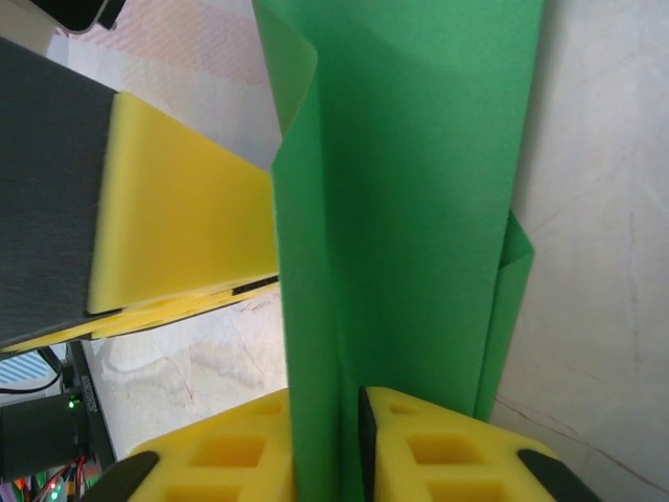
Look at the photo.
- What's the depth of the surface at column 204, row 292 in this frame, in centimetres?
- 7.3 centimetres
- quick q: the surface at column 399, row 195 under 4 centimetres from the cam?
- no
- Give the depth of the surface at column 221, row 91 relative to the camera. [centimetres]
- 16.4 centimetres
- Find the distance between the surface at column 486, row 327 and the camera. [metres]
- 0.078 metres
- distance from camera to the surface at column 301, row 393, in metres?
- 0.066 metres
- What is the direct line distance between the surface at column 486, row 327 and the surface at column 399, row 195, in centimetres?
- 3.3 centimetres
